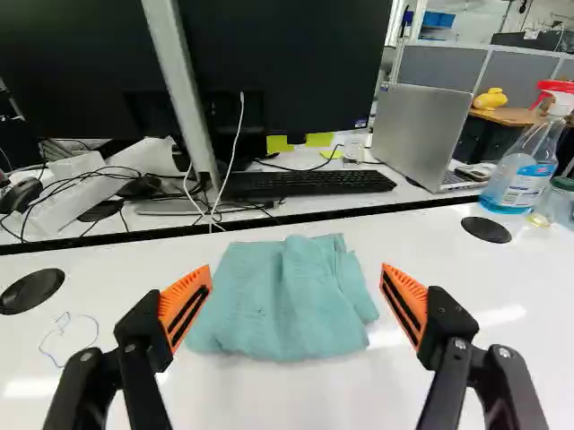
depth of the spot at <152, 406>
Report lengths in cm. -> 8.1 cm.
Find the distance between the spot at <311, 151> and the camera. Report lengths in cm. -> 81.4 cm.
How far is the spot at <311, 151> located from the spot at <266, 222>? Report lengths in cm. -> 45.4 cm.
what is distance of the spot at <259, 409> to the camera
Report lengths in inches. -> 8.2 in.
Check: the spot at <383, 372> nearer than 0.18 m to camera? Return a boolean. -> False
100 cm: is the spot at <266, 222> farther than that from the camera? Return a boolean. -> False
